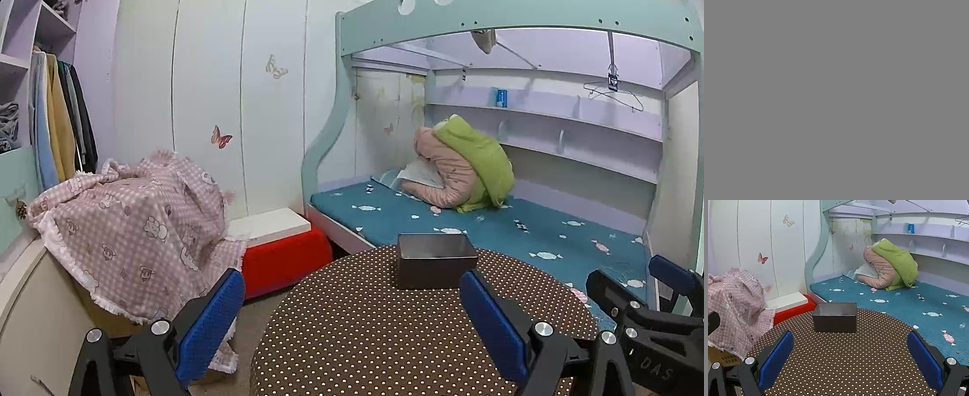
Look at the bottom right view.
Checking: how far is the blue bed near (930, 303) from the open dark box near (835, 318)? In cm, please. 108.8
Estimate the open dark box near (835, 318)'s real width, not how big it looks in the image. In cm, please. 14.2
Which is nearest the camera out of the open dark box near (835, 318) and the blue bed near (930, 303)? open dark box
